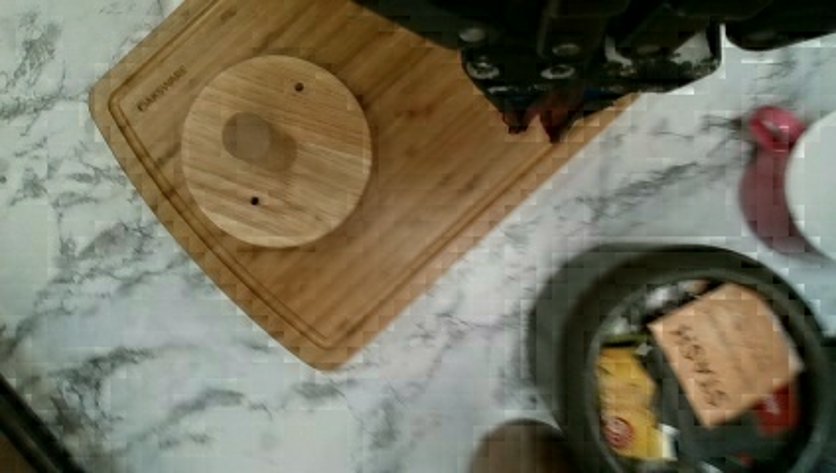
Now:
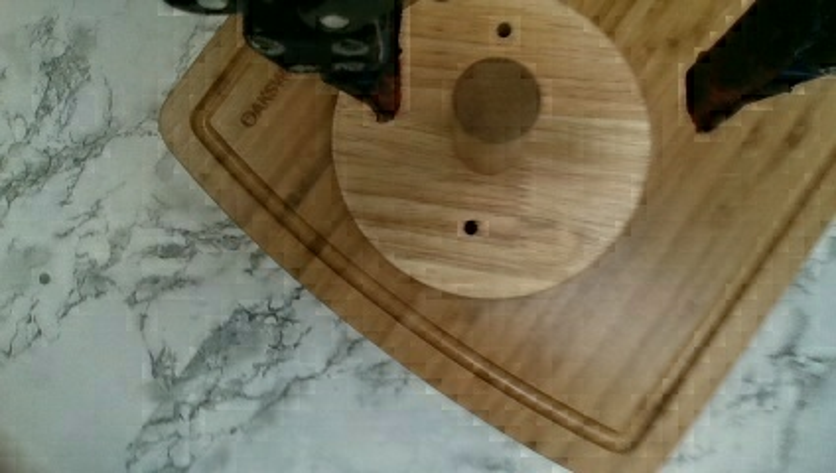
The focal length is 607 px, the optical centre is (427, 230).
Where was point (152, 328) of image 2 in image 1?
[65, 223]
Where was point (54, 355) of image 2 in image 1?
[1, 229]
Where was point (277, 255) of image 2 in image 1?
[144, 194]
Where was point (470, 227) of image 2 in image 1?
[254, 201]
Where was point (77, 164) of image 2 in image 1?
[36, 111]
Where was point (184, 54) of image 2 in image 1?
[116, 54]
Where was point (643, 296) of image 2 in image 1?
[359, 262]
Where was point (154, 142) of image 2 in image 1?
[86, 108]
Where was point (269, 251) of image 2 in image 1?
[140, 191]
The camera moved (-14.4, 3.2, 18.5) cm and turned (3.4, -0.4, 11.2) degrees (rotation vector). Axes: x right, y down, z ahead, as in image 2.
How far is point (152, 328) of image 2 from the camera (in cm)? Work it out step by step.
In image 1: (65, 223)
Lens distortion: small
Without the rotation = (65, 223) rotated by (-3.4, 0.4, -11.2) degrees = (78, 329)
Parallax in x = 78 − 152 = -74 px
Pixels from centre = 78 − 427 = -349 px
Depth = (focal length × move right − pixels from centre × move ahead) / parallax = (607 × (-14.4) − (-349) × 18.5) / (-74) = (-8740.8 − (-6456.5)) / (-74) = -2284.3 / (-74) = 30.9 cm
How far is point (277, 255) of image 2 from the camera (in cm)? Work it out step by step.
In image 1: (144, 194)
Lens distortion: small
Without the rotation = (144, 194) rotated by (-3.4, 0.4, -11.2) degrees = (151, 285)
Parallax in x = 151 − 277 = -126 px
Pixels from centre = 151 − 427 = -276 px
Depth = (focal length × move right − pixels from centre × move ahead) / parallax = (607 × (-14.4) − (-276) × 18.5) / (-126) = (-8740.8 − (-5106)) / (-126) = -3634.8 / (-126) = 28.8 cm
